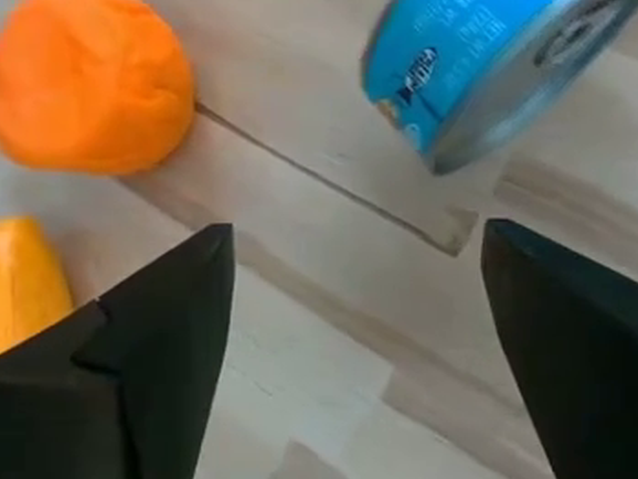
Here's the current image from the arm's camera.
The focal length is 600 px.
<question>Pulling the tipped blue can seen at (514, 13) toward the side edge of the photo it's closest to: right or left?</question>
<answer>right</answer>
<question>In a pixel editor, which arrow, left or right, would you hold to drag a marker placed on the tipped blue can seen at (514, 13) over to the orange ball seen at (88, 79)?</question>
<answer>left</answer>
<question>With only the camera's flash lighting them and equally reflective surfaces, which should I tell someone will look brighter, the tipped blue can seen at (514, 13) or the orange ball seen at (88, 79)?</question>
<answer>the tipped blue can</answer>
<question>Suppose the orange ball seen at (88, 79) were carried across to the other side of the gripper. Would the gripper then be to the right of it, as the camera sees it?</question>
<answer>no</answer>
